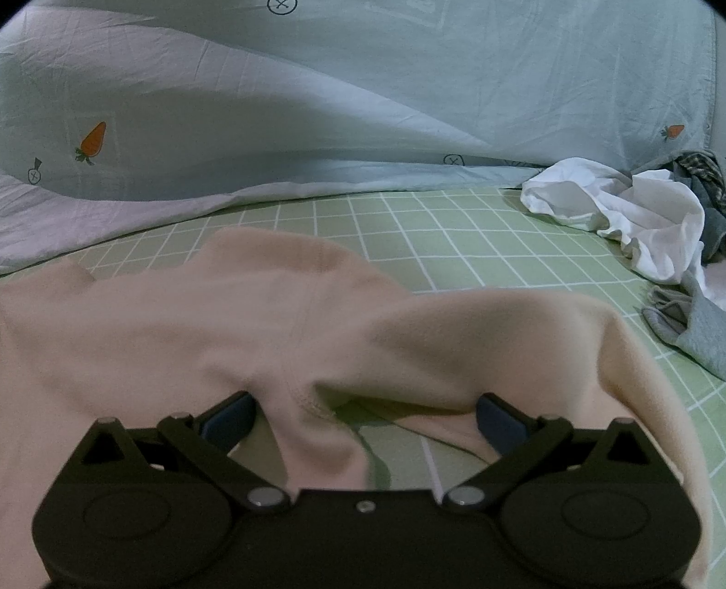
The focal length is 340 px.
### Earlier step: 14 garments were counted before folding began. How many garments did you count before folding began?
I counted 14 garments.

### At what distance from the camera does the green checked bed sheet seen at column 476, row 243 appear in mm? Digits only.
278

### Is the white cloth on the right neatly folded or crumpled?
It is crumpled.

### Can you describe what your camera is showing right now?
My gripper is over a pinkish-beige piece of fabric on a green surface with white grid lines, with a pale carrot-print cloth behind it and some white and grey fabric off to the right.

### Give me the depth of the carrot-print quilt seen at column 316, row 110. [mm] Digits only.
311

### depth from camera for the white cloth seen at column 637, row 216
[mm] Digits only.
300

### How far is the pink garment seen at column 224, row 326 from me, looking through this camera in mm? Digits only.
160

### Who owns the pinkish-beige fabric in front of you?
I can't tell from the photo who owns it.

